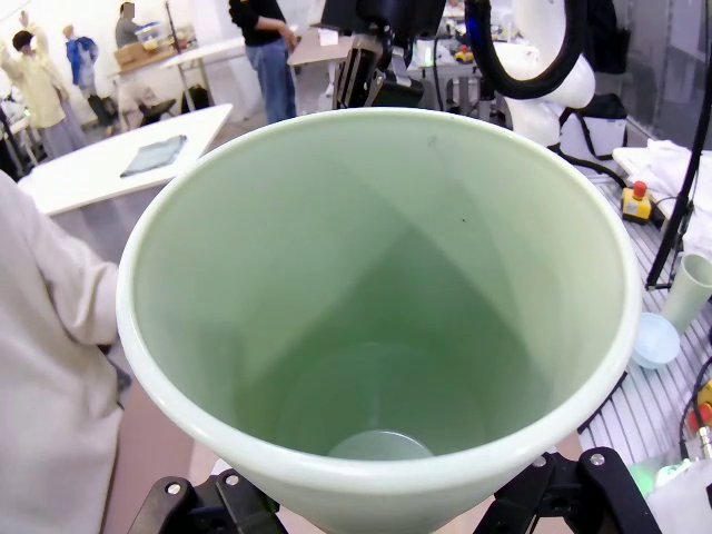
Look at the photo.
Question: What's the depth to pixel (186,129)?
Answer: 1.33 m.

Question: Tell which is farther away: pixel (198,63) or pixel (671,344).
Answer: Pixel (198,63).

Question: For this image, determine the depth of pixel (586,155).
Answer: 2.08 m.

